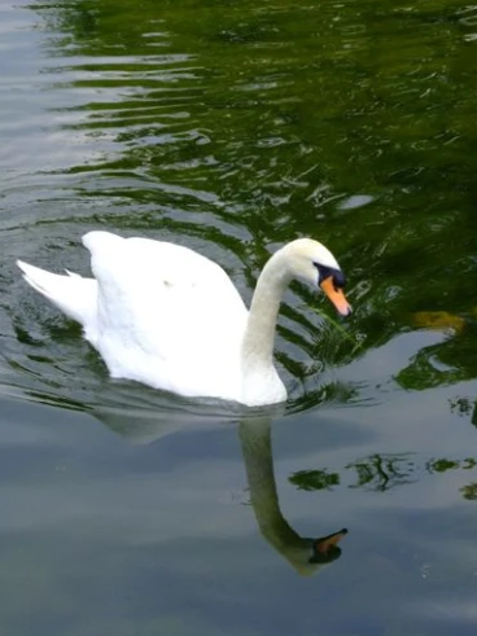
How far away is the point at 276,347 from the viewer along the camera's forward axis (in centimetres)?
752

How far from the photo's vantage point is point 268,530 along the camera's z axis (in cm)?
595

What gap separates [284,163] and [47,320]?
2146mm

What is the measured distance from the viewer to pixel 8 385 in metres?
7.00

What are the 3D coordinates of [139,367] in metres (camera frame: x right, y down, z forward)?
(-0.46, 0.23, 7.03)

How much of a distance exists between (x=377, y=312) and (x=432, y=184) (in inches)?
64.2

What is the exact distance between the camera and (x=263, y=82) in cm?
1060

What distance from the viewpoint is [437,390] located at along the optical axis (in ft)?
22.6

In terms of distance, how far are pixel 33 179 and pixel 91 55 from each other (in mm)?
2367

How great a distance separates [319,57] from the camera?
11.0 metres

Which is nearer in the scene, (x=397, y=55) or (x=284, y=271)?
(x=284, y=271)

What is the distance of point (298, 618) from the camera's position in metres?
5.37

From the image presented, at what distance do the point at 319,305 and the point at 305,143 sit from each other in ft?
6.82

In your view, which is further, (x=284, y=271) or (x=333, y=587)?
(x=284, y=271)

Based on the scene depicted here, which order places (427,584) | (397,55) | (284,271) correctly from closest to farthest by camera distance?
1. (427,584)
2. (284,271)
3. (397,55)

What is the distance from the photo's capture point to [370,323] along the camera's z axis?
294 inches

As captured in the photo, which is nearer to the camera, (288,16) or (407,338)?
(407,338)

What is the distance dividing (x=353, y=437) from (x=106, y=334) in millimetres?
1439

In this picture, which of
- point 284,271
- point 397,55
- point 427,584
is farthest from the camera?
point 397,55

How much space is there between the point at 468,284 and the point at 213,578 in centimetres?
274

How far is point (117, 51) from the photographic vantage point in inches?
451

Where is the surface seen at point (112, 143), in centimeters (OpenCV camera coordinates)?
(-82, -114, 982)

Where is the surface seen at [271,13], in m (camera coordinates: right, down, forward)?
(0.26, -2.42, 11.94)
